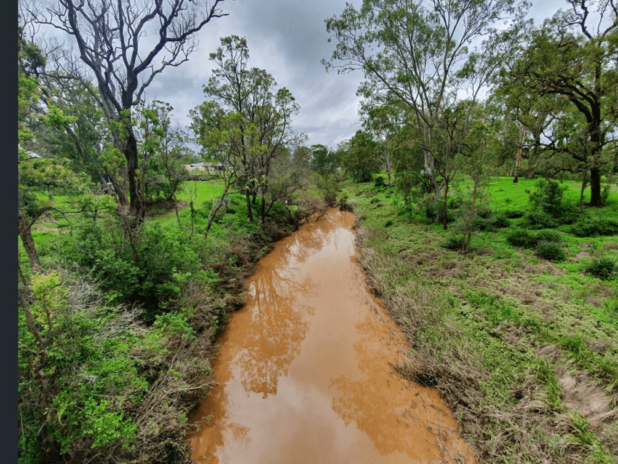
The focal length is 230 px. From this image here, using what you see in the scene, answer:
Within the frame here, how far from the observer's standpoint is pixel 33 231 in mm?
12117

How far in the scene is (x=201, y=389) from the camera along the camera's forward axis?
5674mm

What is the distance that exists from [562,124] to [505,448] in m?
20.0

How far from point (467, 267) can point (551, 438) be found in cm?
611

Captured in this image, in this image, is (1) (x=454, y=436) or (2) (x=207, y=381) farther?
(2) (x=207, y=381)

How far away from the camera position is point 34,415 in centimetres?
358

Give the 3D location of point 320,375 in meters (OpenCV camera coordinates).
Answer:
(0.33, 3.75, 6.09)

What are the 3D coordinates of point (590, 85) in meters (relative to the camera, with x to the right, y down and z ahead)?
(14.32, -7.43, 10.62)

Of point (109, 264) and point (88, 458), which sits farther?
point (109, 264)

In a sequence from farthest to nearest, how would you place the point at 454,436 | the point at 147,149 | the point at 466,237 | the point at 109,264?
the point at 466,237, the point at 147,149, the point at 109,264, the point at 454,436

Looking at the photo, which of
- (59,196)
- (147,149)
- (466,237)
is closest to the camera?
(59,196)

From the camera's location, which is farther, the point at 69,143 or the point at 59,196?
the point at 69,143

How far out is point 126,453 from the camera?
387 cm

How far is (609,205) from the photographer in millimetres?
11119

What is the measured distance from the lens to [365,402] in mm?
5198

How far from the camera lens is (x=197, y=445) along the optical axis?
478 centimetres

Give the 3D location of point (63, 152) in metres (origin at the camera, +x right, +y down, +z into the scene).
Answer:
(-12.00, -3.94, 12.53)

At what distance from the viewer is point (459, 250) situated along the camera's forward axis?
33.2 feet

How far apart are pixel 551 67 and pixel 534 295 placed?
11265 millimetres

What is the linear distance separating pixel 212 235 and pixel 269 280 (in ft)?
12.7

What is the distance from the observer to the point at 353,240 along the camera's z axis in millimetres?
16529

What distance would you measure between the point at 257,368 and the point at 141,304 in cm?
372

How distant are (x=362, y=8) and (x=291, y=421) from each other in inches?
734
